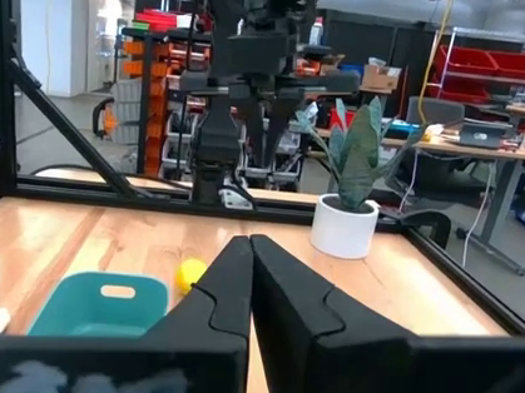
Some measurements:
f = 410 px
1. If the lemon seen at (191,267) were mistakenly moved to exactly where the teal tupperware is, would it shift to the right or left?
Left
2. With x counting up from the image's left edge, would assigning the teal tupperware's x to the lemon by mistake give an x that is too large or too small?
Too small
